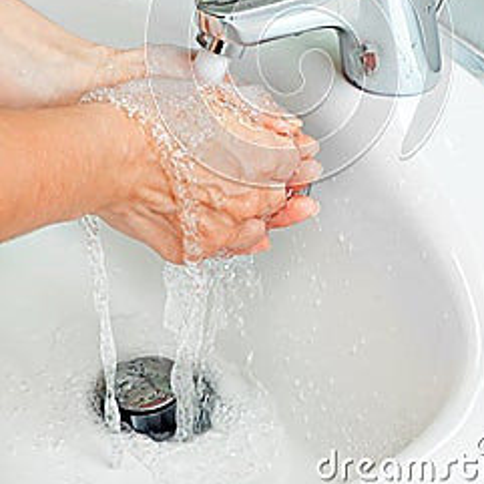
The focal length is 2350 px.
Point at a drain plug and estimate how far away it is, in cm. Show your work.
Location: (153, 398)
Opposite edges: (97, 382), (209, 414)
Size in pixels = sqrt((209 - 97)^2 + (414 - 382)^2) = 116 px
True size: about 6.6 cm
Depth = focal length * true size / size in pixels = 2350 * 6.6 / 116 = 133.7 cm
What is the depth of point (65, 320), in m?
1.388
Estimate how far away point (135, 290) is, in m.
1.407
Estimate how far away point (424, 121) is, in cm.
127.4
